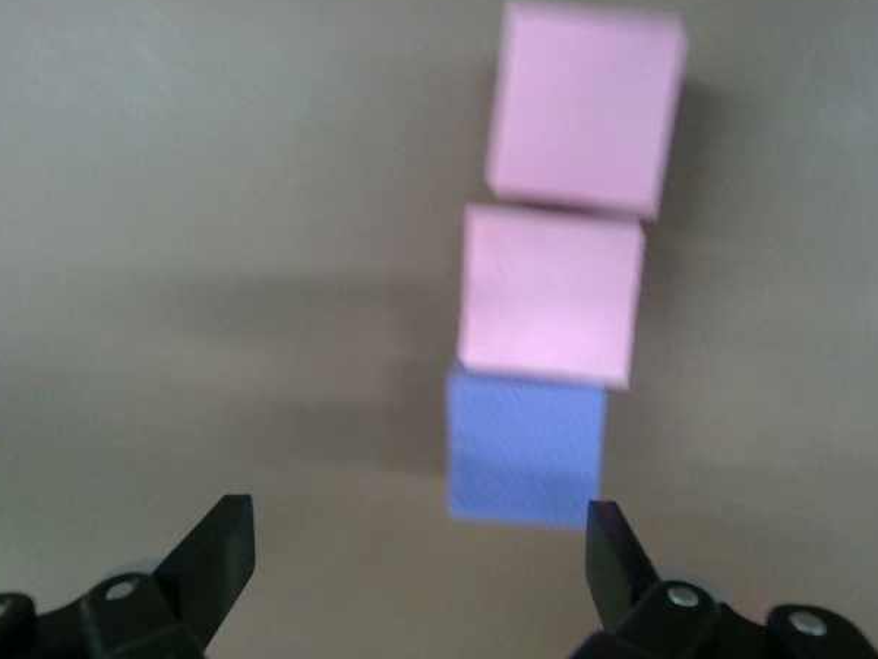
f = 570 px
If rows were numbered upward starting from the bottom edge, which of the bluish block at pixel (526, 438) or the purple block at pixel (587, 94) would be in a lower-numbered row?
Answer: the bluish block
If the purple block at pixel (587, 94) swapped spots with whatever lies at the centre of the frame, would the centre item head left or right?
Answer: right
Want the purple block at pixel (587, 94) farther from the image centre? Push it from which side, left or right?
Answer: left
